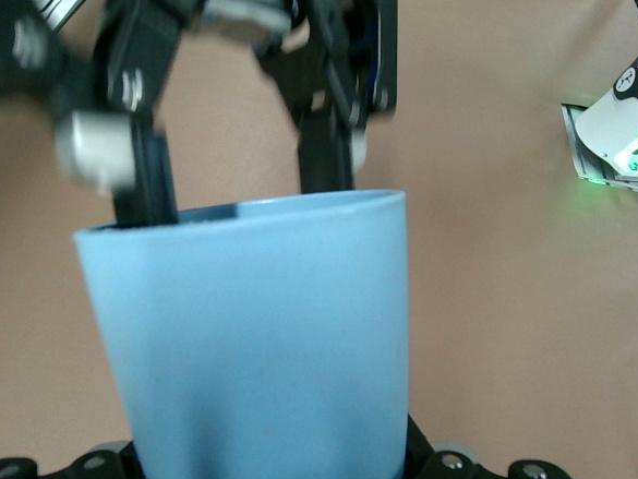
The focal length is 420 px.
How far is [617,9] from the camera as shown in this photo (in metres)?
1.029

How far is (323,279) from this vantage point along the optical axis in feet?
0.264

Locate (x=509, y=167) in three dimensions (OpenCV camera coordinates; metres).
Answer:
(0.308, -0.116, 0.685)

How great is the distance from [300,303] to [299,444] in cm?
3.0

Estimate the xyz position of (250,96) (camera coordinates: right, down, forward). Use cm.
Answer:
(-11.3, -23.3, 69.4)

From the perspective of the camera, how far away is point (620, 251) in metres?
0.622

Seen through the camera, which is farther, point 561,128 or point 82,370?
point 561,128

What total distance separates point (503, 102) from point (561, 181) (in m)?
0.190

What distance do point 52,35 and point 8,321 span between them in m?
0.470

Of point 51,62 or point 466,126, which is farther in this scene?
point 466,126

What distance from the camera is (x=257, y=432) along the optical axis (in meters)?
0.083

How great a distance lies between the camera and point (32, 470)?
0.100m

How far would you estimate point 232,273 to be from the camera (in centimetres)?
7.5

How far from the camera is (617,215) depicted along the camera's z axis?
66.0 cm

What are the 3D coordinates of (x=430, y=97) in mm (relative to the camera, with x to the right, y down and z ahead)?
(196, -250, 752)

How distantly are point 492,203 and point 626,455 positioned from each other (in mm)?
352

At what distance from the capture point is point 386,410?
9.6cm

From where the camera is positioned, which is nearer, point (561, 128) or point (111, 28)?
point (111, 28)

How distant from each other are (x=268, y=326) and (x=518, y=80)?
89.8cm

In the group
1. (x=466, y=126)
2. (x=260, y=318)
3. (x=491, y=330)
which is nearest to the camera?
(x=260, y=318)

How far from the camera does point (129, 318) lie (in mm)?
80

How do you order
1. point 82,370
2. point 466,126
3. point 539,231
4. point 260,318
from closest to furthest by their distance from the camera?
1. point 260,318
2. point 82,370
3. point 539,231
4. point 466,126
